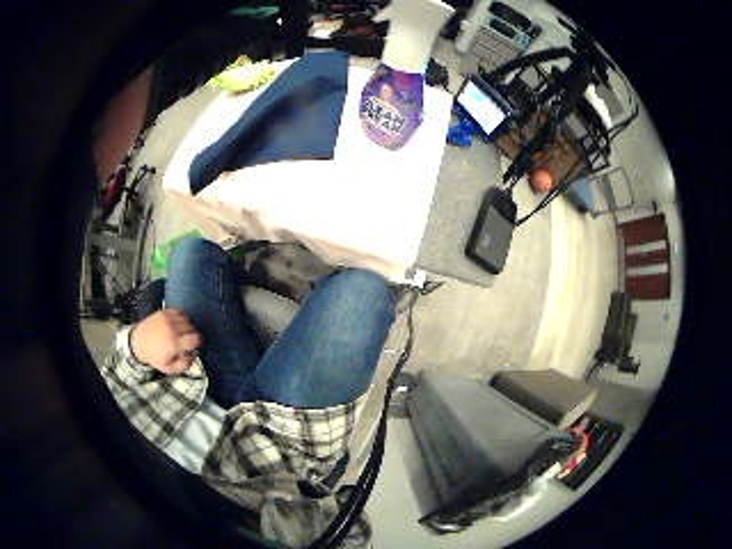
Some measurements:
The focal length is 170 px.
the surface at (x=337, y=154) range from camera:
24.4 cm
sensor-to-surface at (x=369, y=264) distance:
27.9 cm
nearer to lens (the surface at (x=325, y=383) / the surface at (x=467, y=165)):
the surface at (x=325, y=383)
spatial distance the surface at (x=467, y=165) to the surface at (x=298, y=177):
29.8 cm
the surface at (x=298, y=177) distance from lens:
24.0 cm
the surface at (x=321, y=184) distance to camera:
24.3 cm
